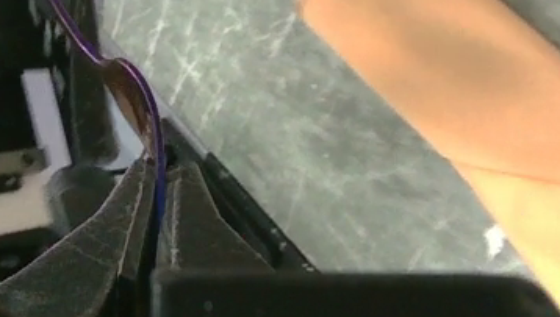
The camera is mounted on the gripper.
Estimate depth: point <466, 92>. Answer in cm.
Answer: 31.2 centimeters.
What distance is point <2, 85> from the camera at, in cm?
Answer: Somewhere near 28.5 centimeters.
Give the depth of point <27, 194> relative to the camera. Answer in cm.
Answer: I'd say 28.7 centimeters.
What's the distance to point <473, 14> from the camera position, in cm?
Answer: About 30.6 centimeters from the camera.
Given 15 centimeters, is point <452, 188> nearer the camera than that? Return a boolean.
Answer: false
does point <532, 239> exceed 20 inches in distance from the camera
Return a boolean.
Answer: false
